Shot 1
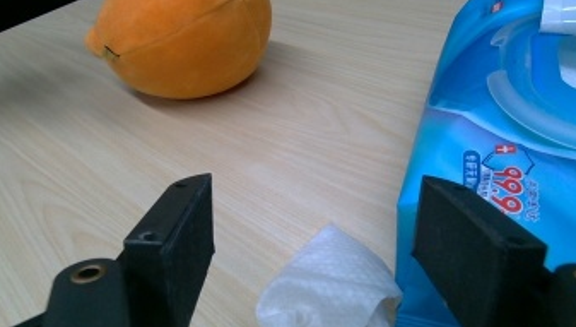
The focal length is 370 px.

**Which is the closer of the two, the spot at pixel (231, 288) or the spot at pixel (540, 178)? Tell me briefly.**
Looks like the spot at pixel (540, 178).

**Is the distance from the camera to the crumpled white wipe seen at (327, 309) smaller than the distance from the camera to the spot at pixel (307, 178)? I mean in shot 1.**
Yes.

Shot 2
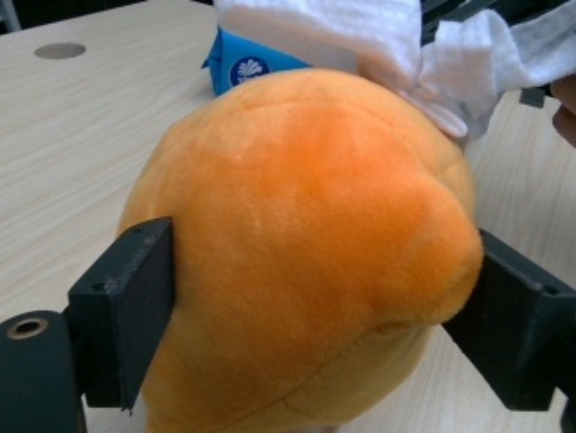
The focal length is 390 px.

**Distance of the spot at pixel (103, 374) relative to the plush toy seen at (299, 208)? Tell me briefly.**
About 4.4 cm apart.

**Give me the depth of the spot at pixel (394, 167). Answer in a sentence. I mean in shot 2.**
The depth is 7.3 cm.

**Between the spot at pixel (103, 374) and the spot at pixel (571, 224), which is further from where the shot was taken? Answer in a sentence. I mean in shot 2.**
The farther one is the spot at pixel (571, 224).

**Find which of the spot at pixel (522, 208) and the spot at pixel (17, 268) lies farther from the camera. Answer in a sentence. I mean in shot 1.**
That's the spot at pixel (17, 268).

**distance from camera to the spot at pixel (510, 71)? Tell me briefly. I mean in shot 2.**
11.0 cm.

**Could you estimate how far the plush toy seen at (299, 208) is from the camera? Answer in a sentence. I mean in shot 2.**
The depth is 7.3 cm.

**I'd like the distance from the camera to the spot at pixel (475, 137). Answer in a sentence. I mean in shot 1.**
Its depth is about 14.8 cm.

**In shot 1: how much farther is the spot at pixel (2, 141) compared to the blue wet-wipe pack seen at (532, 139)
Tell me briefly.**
16.8 cm more distance.

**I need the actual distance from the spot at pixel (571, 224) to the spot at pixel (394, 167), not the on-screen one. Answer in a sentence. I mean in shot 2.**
I get 24.8 cm.

